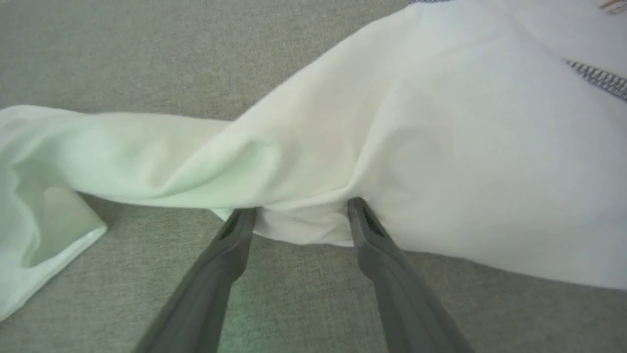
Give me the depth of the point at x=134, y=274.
Somewhere near 10.0 centimetres.

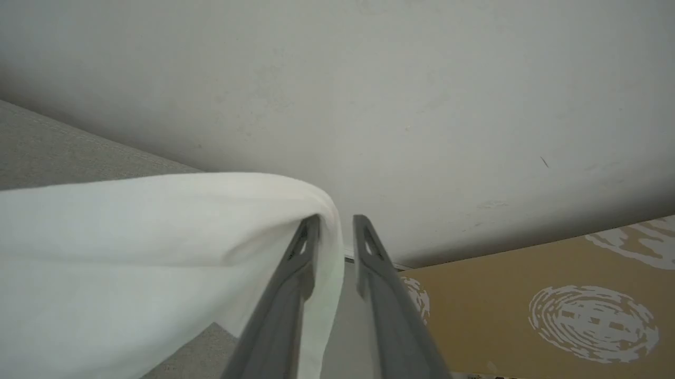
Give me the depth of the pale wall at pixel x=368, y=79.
Somewhere near 25.7 centimetres.

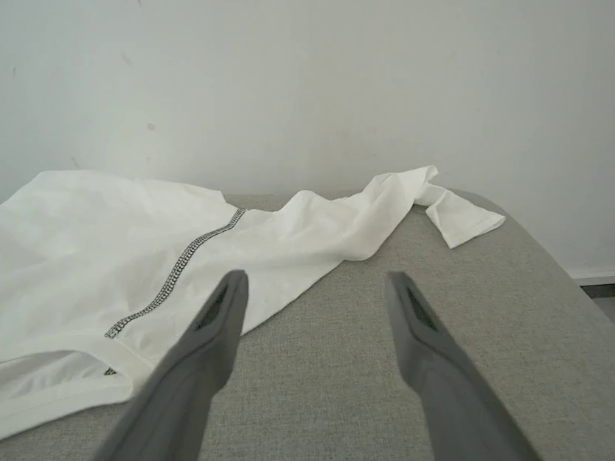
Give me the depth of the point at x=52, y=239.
Somewhere near 32.7 centimetres.

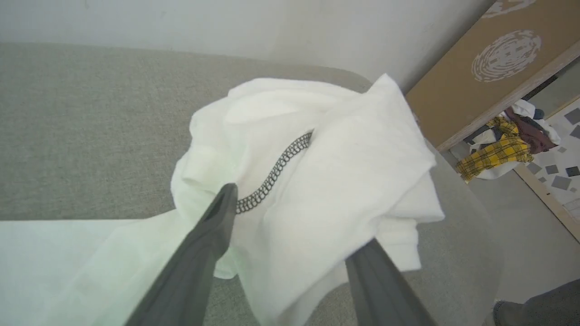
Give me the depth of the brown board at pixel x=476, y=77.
Somewhere near 75.7 centimetres.

